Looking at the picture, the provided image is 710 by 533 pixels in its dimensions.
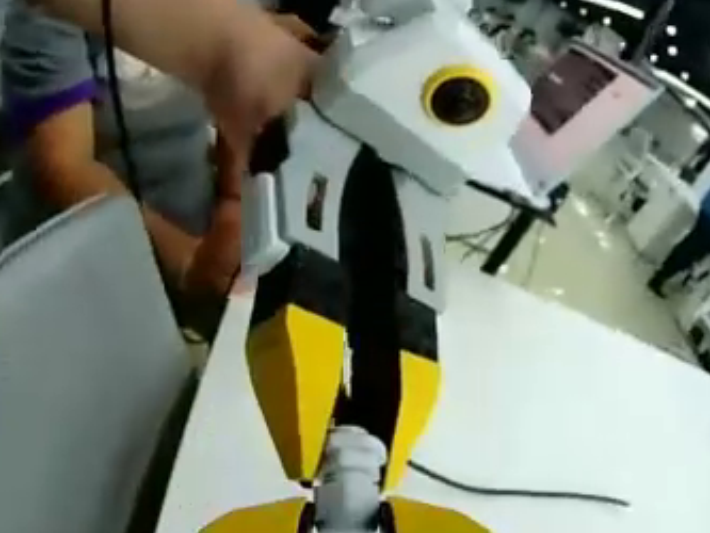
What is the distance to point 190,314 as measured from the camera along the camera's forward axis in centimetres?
48.0

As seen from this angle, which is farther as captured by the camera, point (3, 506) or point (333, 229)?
point (3, 506)

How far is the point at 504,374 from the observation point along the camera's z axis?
533mm

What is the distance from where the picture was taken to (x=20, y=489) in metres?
0.193

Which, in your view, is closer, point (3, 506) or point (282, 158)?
point (282, 158)

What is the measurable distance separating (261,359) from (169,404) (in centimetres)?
29.1

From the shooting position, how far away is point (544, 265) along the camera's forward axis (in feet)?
8.432

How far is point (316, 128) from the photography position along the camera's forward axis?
0.510 feet

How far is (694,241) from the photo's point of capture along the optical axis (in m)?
2.787

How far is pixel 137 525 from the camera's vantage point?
283 mm

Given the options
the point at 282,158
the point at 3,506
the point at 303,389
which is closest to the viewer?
the point at 303,389

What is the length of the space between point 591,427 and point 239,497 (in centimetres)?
47.4

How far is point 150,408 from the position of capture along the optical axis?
339mm

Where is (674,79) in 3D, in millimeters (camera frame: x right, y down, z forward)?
(4316, -2518, 4537)

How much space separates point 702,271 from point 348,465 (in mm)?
3887

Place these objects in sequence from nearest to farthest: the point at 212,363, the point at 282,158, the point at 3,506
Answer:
the point at 282,158 → the point at 3,506 → the point at 212,363

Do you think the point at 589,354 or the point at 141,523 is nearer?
the point at 141,523

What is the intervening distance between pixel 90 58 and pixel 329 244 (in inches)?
20.15

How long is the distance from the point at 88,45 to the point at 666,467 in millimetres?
1018

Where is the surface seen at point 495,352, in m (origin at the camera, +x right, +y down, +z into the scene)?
(0.183, 0.111, 0.557)

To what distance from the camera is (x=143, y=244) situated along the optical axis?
309 millimetres

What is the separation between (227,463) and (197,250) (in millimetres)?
256

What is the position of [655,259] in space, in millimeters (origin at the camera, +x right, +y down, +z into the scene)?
(2744, -90, 3448)
